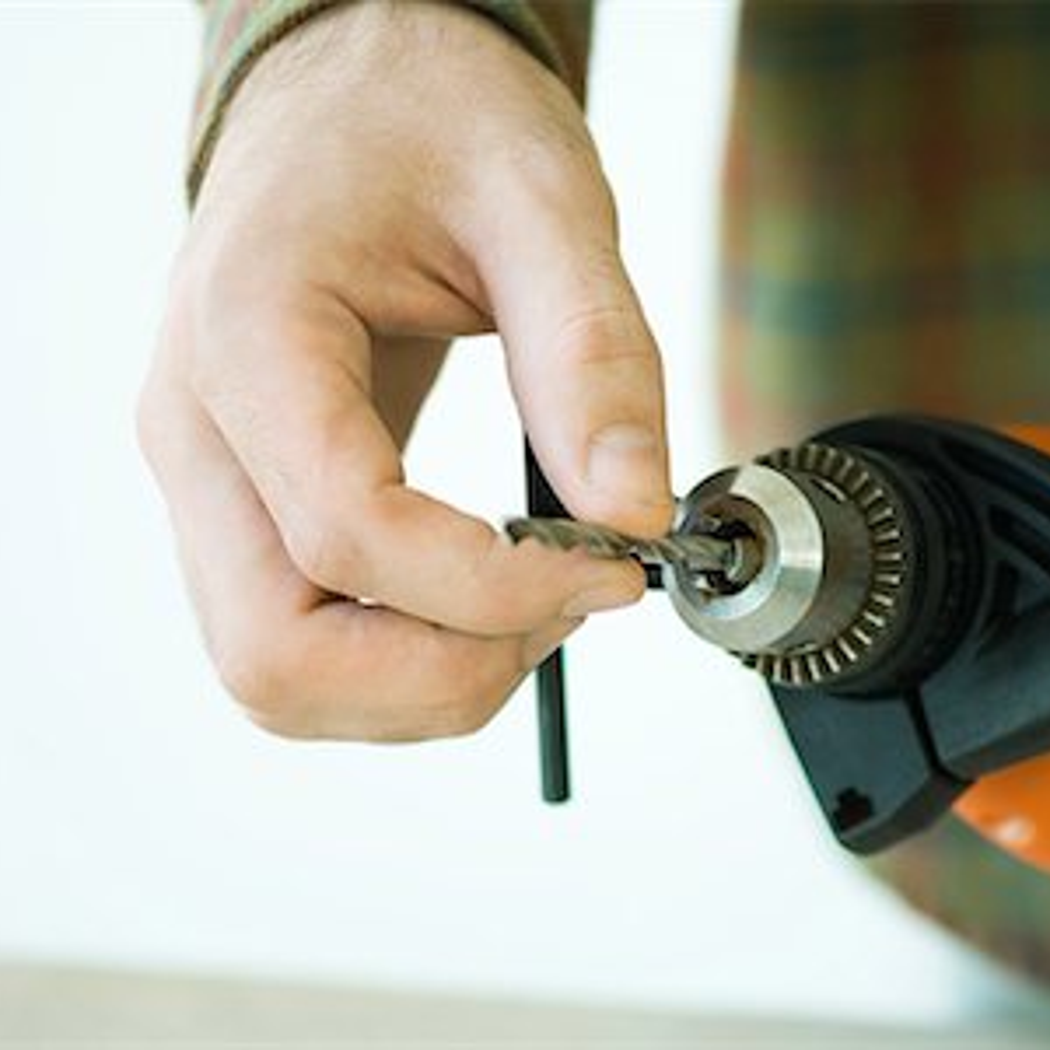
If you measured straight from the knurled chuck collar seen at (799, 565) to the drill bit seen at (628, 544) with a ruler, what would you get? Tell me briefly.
Looks like 37 mm.
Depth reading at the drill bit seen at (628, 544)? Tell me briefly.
About 592 mm.
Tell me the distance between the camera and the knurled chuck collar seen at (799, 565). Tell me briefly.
It's about 612 mm away.
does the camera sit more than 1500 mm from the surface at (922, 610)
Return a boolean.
false
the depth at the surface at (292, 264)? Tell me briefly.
Looks like 623 mm.
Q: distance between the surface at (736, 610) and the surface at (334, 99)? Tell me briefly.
Roughly 133 mm.
